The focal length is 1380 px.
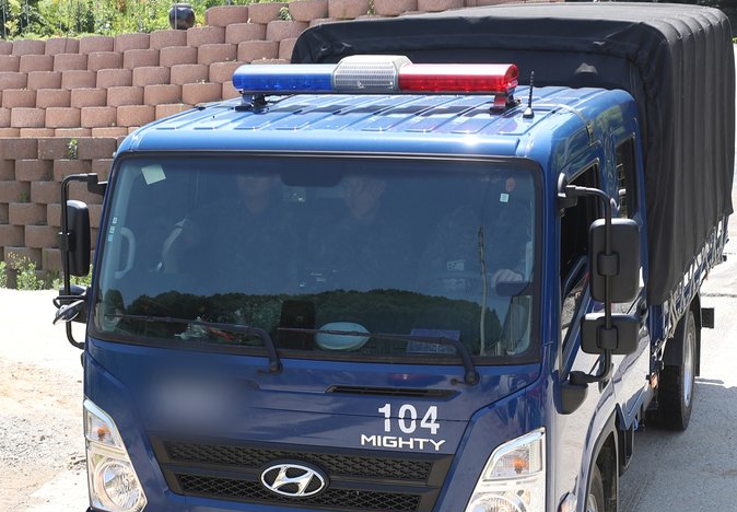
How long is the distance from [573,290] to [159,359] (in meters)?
1.57

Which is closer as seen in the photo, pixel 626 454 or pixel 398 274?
pixel 398 274

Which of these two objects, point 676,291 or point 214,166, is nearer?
point 214,166

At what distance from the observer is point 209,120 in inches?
218

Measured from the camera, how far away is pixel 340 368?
4812 mm

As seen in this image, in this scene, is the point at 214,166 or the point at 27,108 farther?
the point at 27,108

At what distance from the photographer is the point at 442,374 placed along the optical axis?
475 centimetres

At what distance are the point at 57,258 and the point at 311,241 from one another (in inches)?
453

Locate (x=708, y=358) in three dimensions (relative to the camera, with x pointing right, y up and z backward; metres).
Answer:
(2.63, -0.79, -11.08)

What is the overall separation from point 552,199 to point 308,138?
914 mm

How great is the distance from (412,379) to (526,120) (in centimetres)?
118

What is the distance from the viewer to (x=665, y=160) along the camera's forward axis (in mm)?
7069

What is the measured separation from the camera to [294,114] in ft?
18.4

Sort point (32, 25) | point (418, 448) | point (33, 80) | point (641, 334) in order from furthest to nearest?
point (32, 25), point (33, 80), point (641, 334), point (418, 448)

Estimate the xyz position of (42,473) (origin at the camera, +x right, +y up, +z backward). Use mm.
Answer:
(-1890, -1259, -7929)

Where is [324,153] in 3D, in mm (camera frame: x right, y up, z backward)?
(-163, 376, -5054)

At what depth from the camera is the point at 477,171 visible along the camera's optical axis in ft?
16.3

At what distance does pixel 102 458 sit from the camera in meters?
5.17

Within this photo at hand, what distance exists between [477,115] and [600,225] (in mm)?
736

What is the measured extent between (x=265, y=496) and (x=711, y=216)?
5086 mm

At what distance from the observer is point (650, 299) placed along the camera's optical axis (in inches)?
272

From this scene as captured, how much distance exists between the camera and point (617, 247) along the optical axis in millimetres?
4983

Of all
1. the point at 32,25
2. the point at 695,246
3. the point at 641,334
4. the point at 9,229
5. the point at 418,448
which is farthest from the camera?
the point at 32,25
